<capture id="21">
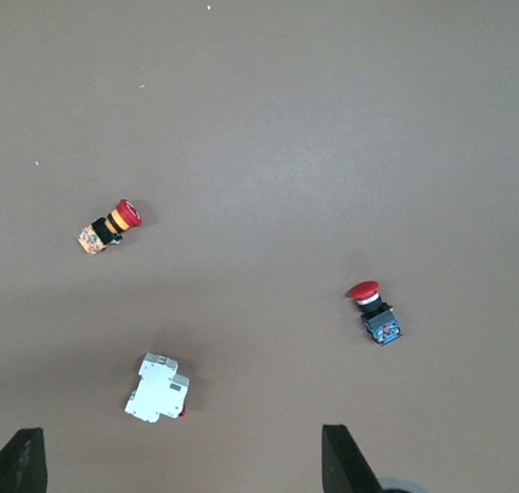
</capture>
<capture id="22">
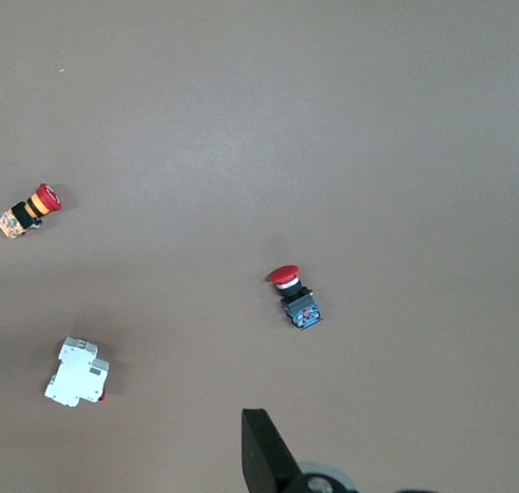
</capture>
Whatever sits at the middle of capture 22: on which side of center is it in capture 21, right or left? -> Right
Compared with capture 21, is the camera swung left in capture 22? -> No
